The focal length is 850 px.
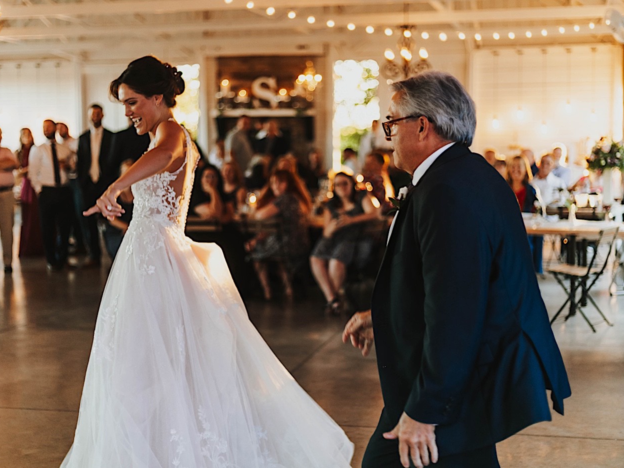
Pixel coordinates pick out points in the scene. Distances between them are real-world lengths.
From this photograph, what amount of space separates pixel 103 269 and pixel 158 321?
729cm

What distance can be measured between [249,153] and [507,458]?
13.5 metres

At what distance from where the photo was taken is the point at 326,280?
7.42 meters

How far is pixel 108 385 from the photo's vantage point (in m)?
3.10

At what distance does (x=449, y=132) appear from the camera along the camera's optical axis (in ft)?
6.31

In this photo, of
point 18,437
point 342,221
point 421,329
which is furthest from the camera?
point 342,221

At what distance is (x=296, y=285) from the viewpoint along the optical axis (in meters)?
8.18

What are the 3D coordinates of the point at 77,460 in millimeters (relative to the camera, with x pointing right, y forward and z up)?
(-868, 3133, -840)

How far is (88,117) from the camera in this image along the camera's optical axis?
19.9 metres

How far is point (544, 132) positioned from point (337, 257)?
38.5 ft

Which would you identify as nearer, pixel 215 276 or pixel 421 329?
pixel 421 329

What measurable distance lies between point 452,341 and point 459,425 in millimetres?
218

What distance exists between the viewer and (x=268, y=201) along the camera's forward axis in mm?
7962

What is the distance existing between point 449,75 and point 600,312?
5.14m

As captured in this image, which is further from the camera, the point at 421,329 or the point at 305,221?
the point at 305,221

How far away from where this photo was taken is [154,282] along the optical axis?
3275mm

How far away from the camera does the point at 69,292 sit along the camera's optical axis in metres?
8.47

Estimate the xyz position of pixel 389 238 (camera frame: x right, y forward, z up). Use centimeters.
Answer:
(18, 201, -1)

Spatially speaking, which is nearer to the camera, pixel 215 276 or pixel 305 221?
pixel 215 276

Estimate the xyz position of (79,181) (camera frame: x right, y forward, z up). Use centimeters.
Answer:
(-284, 1031, 64)

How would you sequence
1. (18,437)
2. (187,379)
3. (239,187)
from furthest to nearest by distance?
(239,187) > (18,437) > (187,379)

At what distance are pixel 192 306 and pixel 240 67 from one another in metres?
16.0

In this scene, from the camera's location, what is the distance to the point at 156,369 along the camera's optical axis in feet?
10.3
